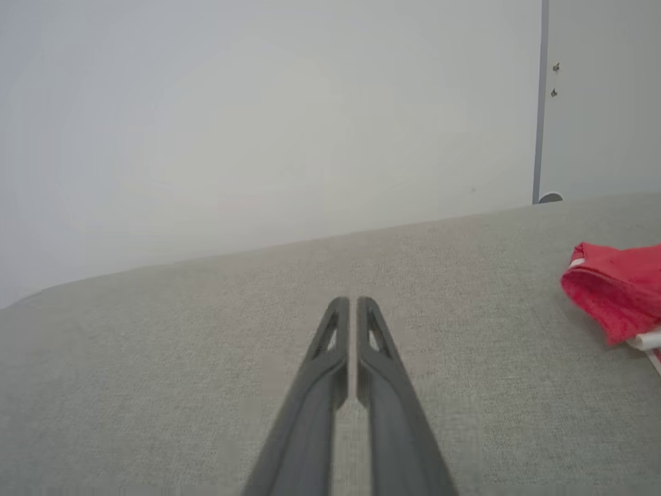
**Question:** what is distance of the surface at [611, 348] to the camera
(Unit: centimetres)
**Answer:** Its depth is about 20.7 cm.

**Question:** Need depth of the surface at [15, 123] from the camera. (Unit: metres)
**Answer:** Maybe 0.647 m.

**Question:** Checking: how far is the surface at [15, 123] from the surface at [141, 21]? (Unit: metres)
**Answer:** Estimated: 0.346 m.

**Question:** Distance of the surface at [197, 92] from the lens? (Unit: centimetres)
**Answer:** Depth: 57.9 cm.

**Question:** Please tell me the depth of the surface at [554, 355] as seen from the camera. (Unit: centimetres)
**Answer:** That's 21.5 cm.

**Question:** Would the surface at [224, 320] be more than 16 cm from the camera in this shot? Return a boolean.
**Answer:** True

